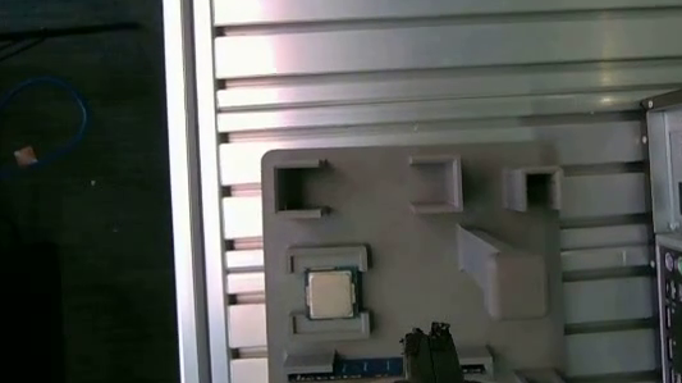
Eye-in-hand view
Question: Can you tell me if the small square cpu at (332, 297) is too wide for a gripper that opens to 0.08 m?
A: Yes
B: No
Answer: B

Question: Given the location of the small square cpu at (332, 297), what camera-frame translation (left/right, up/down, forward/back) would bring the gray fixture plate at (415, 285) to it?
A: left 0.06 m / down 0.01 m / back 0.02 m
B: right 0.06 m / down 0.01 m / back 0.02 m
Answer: A

